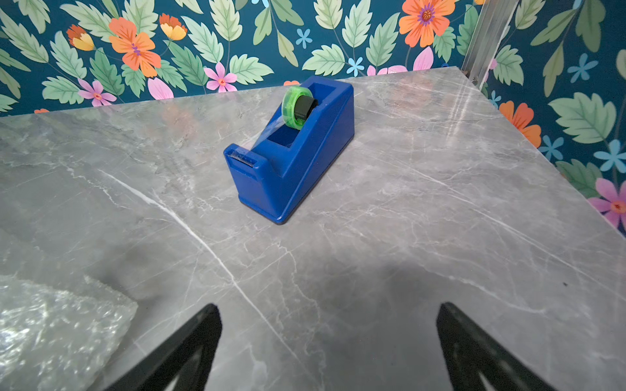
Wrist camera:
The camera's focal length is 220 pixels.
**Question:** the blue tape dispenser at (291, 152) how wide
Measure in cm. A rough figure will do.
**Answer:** 8 cm

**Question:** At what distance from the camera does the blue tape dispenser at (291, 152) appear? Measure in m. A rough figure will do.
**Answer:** 0.20 m

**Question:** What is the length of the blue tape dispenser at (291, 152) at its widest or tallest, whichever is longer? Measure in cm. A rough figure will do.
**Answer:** 16 cm

